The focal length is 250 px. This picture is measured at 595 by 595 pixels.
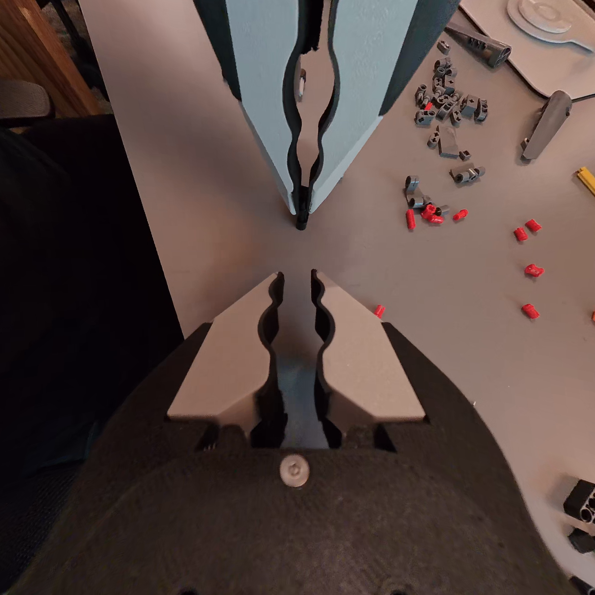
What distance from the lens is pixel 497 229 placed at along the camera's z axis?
197 millimetres

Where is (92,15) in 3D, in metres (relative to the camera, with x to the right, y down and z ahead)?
(-0.179, -0.247, 0.218)

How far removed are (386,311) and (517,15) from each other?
0.394 metres

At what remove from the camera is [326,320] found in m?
0.102

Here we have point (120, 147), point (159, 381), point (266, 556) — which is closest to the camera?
point (266, 556)

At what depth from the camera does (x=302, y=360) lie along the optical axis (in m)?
0.150

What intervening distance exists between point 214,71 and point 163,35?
6.1cm

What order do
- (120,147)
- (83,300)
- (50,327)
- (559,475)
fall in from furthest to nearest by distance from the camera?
1. (120,147)
2. (83,300)
3. (50,327)
4. (559,475)

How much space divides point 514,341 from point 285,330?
0.155 meters

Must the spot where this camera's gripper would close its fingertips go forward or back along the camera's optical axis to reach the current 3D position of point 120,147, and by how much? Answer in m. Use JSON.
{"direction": "forward", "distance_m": 0.165}

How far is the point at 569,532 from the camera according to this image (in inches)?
5.39

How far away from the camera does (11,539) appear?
21.0 centimetres

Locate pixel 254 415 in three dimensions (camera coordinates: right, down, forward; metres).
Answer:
(-0.012, 0.033, 0.071)

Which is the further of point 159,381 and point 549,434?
point 549,434

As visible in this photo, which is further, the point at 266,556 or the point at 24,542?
the point at 24,542

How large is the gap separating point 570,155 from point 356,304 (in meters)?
0.297

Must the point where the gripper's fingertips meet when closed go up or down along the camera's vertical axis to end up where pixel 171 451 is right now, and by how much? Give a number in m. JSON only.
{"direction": "down", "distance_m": 0.049}

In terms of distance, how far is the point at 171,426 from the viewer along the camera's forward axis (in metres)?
0.060

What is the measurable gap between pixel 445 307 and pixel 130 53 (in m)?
0.324

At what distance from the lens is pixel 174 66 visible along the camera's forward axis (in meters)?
0.211

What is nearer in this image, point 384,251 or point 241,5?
point 241,5

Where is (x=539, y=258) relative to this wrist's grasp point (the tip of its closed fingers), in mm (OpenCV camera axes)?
(186, -15, 40)

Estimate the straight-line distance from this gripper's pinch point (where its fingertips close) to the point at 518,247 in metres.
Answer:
0.177

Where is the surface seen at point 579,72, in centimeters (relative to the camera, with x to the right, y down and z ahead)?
(30.4, -24.3, 26.9)

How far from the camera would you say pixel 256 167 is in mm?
190

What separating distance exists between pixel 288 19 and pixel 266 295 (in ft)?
0.320

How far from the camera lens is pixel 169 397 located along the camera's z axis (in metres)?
0.067
